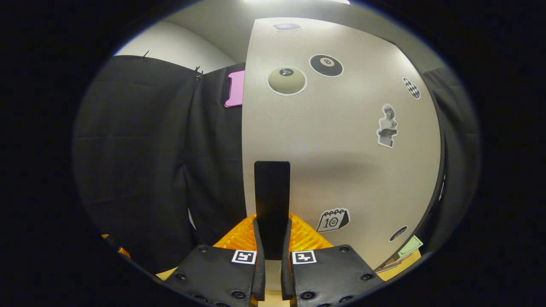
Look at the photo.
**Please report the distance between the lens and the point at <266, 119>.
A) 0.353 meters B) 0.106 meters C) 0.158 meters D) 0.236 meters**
C

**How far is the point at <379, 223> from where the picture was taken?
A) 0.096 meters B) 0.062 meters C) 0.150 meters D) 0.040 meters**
C

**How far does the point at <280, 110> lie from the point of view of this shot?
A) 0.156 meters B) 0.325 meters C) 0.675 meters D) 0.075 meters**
A

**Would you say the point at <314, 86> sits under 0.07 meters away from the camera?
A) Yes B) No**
B

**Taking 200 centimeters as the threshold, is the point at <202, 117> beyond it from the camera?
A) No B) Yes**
A

